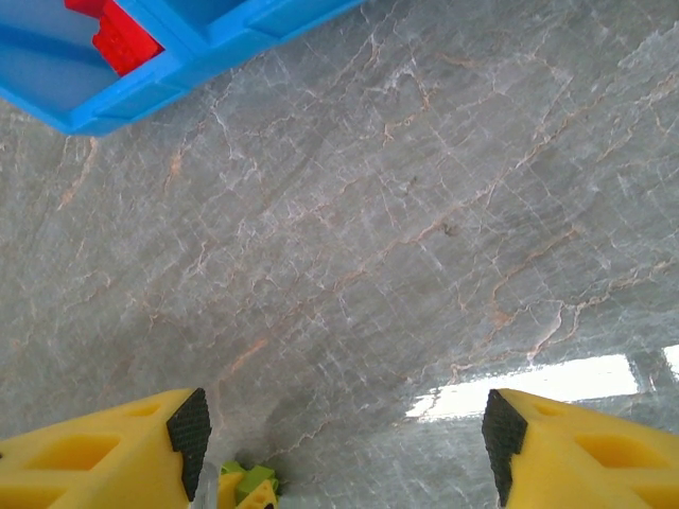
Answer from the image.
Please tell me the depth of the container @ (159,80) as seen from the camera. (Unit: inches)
10.9 inches

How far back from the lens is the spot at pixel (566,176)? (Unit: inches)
9.0 inches

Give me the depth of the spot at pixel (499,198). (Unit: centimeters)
24.5 centimeters

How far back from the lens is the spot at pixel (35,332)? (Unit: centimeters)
50.2 centimeters

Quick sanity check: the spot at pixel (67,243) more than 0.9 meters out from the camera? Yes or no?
No

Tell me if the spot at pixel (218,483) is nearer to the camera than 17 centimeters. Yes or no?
No

